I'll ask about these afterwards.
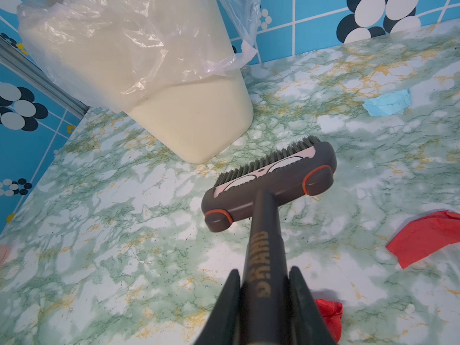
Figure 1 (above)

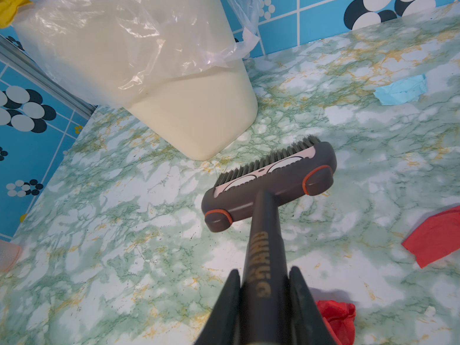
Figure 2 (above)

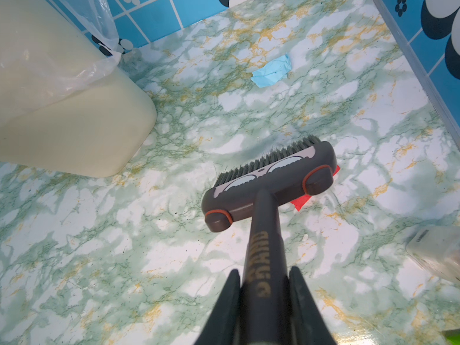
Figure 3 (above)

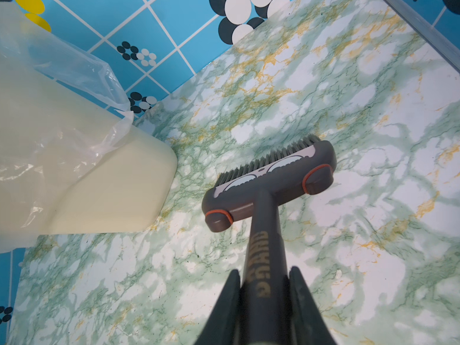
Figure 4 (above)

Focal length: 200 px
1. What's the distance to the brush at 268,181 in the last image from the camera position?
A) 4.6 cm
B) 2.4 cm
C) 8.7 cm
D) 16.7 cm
D
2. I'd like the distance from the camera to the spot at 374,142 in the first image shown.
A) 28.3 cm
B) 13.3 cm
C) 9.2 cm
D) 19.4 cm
A
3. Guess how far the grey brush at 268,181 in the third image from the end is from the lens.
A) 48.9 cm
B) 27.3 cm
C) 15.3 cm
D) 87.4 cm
C
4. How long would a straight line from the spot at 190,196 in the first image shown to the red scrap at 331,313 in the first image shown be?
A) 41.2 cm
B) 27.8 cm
B
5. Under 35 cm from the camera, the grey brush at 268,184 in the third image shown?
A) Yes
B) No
A
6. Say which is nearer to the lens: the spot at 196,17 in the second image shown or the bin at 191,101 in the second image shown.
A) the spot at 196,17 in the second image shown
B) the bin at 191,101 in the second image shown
A
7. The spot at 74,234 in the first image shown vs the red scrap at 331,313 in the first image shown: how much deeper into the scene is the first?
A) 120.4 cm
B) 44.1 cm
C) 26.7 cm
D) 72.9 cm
C
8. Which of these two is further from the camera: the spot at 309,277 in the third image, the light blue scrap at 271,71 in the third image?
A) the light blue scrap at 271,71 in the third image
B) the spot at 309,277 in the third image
A
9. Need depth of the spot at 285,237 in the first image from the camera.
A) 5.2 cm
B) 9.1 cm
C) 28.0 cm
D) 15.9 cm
C
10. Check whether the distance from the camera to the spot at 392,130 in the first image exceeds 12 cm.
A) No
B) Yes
B
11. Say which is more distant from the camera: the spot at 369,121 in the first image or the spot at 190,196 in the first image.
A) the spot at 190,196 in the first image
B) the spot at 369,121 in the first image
A
